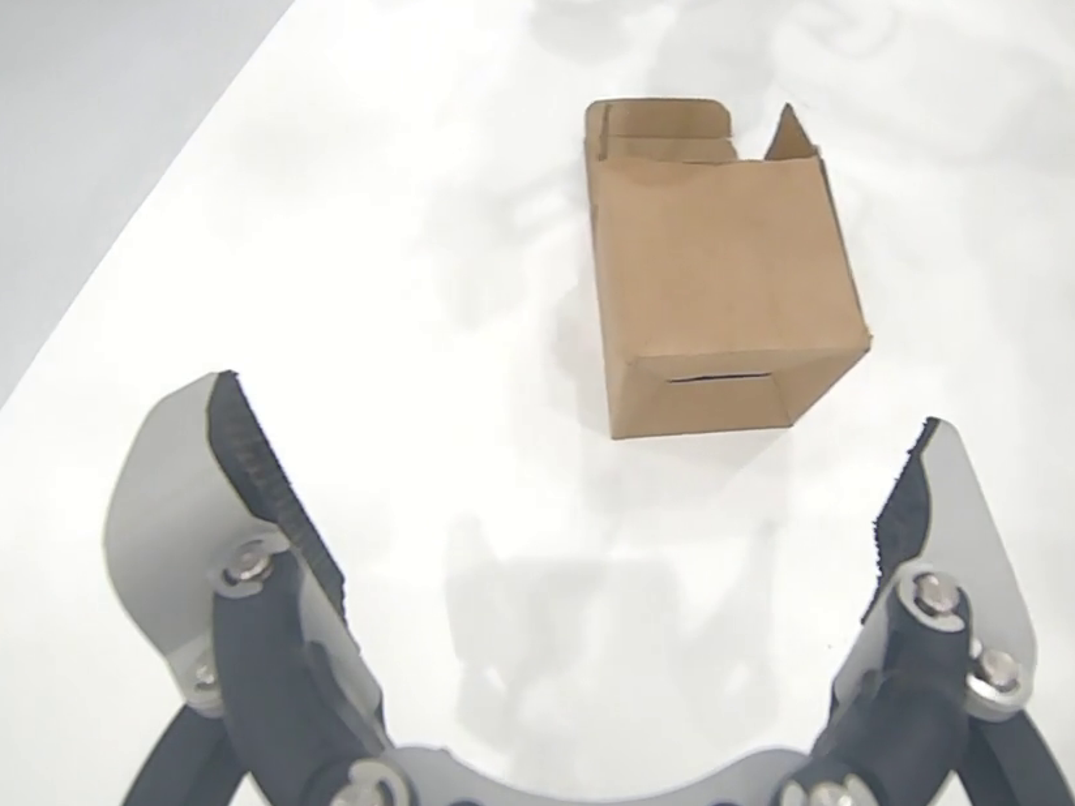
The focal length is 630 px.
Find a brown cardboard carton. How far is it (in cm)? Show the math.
Position in the image: (729, 309)
Edges: (597, 272), (844, 251)
Apparent size = sqrt((844 - 597)^2 + (272 - 251)^2) = 248 px
Physical size ≈ 8.5 cm
Distance = focal length * physical size / apparent size = 630 * 8.5 / 248 = 21.6 cm
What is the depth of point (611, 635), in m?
0.236
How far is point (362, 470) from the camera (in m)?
0.254
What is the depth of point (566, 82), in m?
0.340
